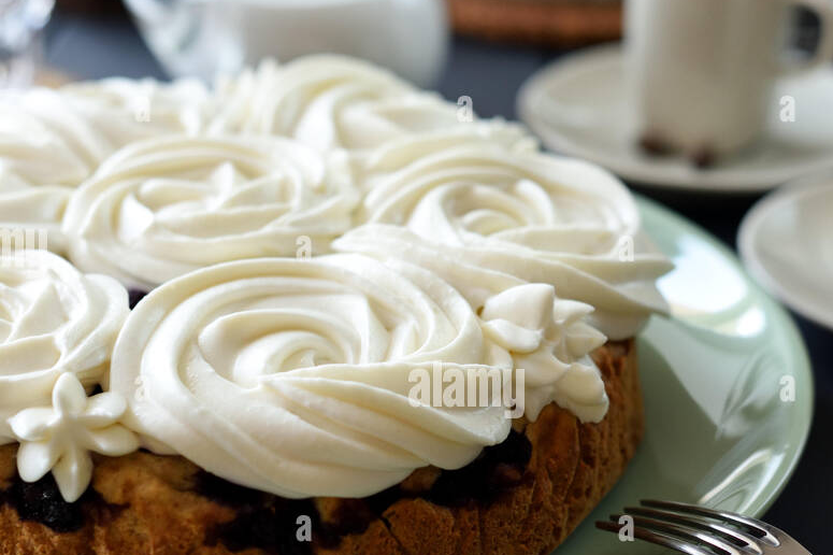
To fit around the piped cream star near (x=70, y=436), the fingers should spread 1.8 centimeters.
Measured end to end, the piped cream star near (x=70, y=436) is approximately 2.6 centimeters.
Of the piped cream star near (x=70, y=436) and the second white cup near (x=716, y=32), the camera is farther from the second white cup.
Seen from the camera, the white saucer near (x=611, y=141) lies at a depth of 70.2 centimeters.
